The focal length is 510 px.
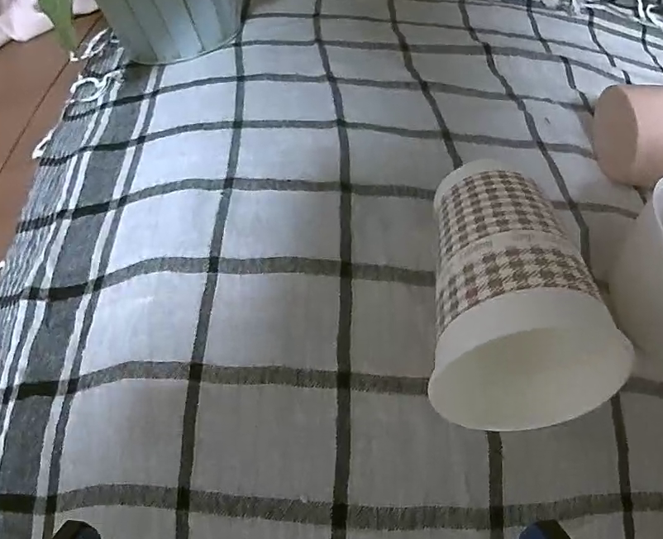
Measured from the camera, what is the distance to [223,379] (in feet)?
0.652

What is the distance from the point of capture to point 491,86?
1.049 ft

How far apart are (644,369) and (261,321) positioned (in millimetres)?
175

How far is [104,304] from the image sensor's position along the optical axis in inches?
8.69

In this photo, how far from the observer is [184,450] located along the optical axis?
181mm

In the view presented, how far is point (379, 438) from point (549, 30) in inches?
15.06

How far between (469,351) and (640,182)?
189 millimetres

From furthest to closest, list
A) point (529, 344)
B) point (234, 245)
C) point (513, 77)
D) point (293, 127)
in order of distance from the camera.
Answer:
point (513, 77) > point (293, 127) > point (234, 245) > point (529, 344)

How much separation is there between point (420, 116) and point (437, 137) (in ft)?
0.072

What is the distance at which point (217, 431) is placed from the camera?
0.186m

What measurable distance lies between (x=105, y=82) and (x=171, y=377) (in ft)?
0.846

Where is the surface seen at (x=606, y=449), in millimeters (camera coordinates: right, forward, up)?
(115, 178, -68)

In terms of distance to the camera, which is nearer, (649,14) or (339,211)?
(339,211)

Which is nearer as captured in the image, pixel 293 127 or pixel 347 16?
pixel 293 127

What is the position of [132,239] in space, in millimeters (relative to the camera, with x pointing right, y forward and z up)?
(-99, 242, 18)

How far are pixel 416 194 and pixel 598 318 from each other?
132 millimetres

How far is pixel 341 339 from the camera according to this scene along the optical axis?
0.209 meters

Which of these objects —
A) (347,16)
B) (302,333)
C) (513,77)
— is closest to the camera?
(302,333)

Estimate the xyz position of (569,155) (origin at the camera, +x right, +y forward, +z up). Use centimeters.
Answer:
(14.3, 28.1, 7.6)

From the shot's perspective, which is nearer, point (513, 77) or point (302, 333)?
point (302, 333)

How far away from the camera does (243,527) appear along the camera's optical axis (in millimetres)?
164

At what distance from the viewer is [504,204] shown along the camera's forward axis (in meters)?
0.180

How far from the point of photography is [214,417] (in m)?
0.189
